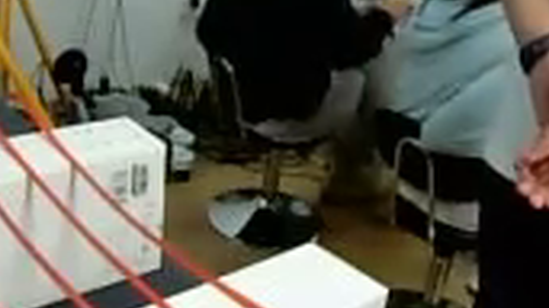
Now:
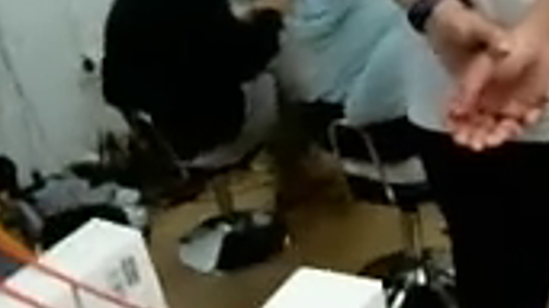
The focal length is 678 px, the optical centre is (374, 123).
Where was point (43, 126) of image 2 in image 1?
[128, 40]
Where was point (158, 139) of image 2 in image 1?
[232, 92]
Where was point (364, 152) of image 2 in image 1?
[423, 180]
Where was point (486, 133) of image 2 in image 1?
out of view
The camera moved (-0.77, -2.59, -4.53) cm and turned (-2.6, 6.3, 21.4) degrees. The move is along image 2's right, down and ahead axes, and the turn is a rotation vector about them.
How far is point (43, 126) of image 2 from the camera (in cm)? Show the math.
In image 1: (128, 40)
Lens distortion: too large to triangulate
Depth by eye ≈ 273.0 cm
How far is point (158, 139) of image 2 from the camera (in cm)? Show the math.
In image 1: (232, 92)
Lens distortion: too large to triangulate
Depth by eye ≈ 181.4 cm
